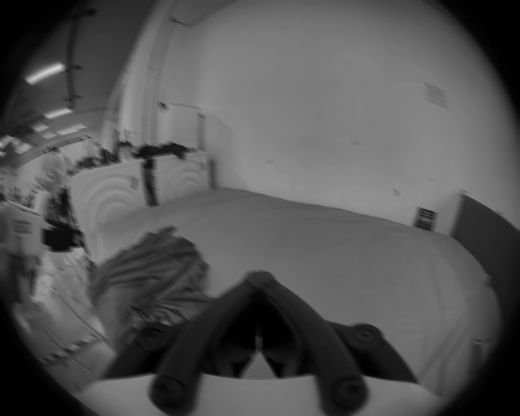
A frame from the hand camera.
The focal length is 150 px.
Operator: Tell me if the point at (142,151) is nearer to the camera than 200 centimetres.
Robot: yes
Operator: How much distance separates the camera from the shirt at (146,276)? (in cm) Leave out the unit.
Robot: 35
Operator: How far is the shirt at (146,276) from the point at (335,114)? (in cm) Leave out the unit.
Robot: 131
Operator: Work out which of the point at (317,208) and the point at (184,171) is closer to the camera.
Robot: point at (317,208)
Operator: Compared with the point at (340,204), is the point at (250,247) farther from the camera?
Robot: no
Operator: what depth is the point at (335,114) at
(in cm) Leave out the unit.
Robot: 85
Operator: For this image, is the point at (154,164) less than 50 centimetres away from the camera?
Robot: no
